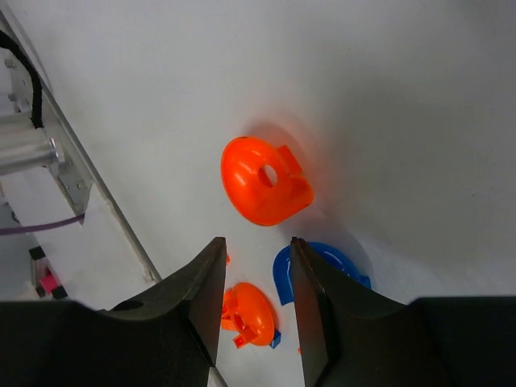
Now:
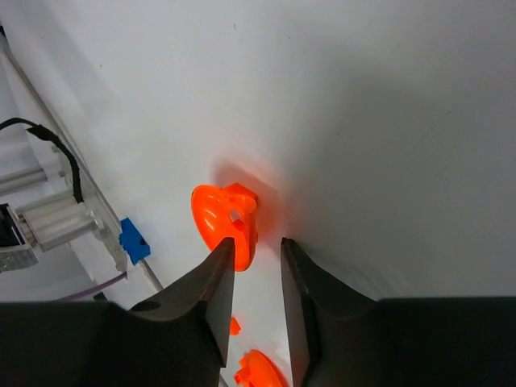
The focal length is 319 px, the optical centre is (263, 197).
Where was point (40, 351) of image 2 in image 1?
on the gripper
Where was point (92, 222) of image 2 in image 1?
[51, 153]
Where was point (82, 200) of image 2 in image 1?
[41, 125]
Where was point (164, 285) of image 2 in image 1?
[133, 226]
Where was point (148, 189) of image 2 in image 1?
[140, 107]
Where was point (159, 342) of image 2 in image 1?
on the gripper
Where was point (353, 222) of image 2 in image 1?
[415, 109]
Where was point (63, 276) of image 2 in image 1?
out of view
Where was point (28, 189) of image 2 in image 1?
out of view
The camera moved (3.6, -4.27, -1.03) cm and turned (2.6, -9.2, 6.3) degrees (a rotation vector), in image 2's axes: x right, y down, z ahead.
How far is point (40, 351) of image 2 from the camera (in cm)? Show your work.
Same point in image 1: it moves with the camera, so can't triangulate
Estimated depth ≈ 3.0 cm
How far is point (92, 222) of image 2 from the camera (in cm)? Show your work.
Same point in image 1: (51, 153)
Lens distortion: small
With the camera's turn undone = (51, 153) rotated by (-2.6, 9.2, -6.3) degrees = (116, 190)
Disparity in y = 190 - 222 = -32 px
Pixels from centre = 190 - 197 = -7 px
Depth = (focal length * move down - pixels from centre * move ahead) / disparity = (319 * (-4.27) - (-7) * (-1.03)) / (-32) = (-1362.13 - 7.21) / (-32) = -1369.34 / (-32) = 42.8 cm
